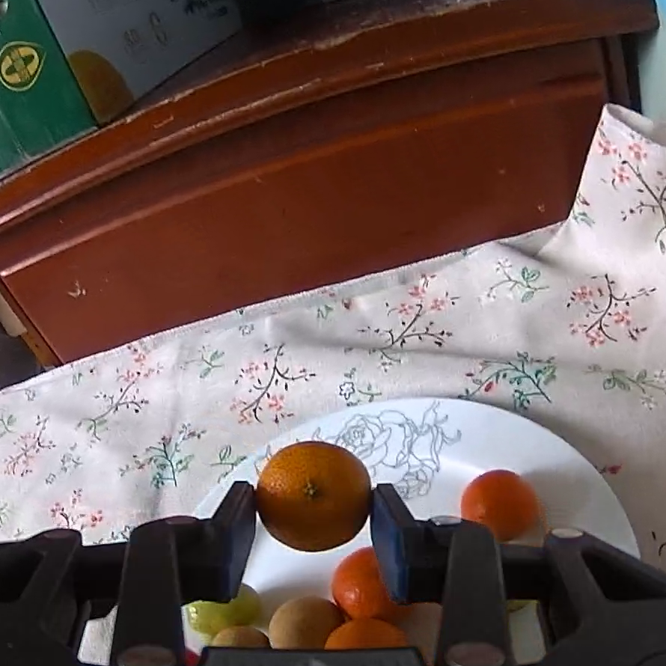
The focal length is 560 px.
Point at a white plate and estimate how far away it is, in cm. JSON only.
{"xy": [427, 447], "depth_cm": 25.2}
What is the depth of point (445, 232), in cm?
33.2
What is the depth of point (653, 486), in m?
0.201
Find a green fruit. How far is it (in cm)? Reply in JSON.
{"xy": [206, 616], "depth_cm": 20.8}
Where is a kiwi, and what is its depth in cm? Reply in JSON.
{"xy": [302, 622], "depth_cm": 19.1}
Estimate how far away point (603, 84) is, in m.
0.255
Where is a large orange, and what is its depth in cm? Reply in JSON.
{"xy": [315, 488], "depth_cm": 14.4}
